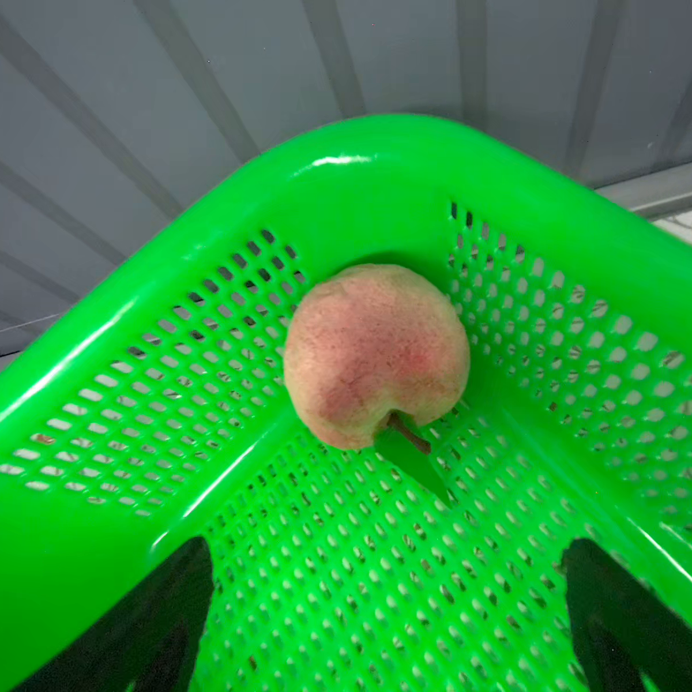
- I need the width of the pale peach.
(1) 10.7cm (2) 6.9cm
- (2) 6.9cm
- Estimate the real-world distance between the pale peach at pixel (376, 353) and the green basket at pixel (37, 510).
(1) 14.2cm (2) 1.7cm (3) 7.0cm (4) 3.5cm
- (1) 14.2cm
